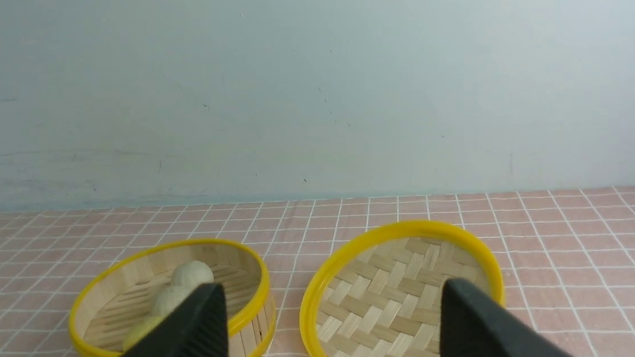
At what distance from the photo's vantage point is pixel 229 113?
2.837 ft

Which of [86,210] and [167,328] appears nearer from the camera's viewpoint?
[167,328]

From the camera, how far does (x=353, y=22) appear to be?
768 mm

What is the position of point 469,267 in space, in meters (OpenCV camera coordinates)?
(0.165, 0.097, 0.558)

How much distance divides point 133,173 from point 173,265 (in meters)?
0.322

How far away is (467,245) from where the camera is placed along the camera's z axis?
571 mm

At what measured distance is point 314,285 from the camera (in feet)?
2.001

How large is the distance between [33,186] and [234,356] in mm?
681

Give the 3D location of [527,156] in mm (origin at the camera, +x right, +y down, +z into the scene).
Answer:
(329, -35, 815)

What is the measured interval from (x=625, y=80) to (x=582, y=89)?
5.7 centimetres

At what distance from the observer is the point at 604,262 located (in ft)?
2.091

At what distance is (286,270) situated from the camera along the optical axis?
2.334 ft

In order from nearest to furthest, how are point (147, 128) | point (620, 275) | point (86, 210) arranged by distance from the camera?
point (620, 275), point (147, 128), point (86, 210)

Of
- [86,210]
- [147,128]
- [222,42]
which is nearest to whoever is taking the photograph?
[222,42]

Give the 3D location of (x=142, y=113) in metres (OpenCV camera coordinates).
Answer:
(-0.302, -0.112, 0.889)

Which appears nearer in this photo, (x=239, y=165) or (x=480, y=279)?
(x=480, y=279)

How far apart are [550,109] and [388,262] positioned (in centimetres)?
37.2

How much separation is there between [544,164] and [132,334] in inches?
25.36

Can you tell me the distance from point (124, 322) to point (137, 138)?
0.404 m

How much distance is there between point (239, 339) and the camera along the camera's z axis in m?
0.526

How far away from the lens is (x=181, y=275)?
0.617 metres

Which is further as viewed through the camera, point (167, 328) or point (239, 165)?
point (239, 165)

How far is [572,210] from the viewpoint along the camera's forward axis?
761 millimetres
